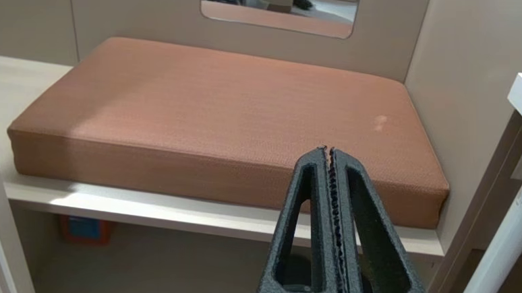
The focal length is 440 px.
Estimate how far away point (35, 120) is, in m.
0.656
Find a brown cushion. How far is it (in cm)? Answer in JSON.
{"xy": [229, 116], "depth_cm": 75.0}
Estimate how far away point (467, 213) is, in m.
0.630
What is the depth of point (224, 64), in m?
0.925
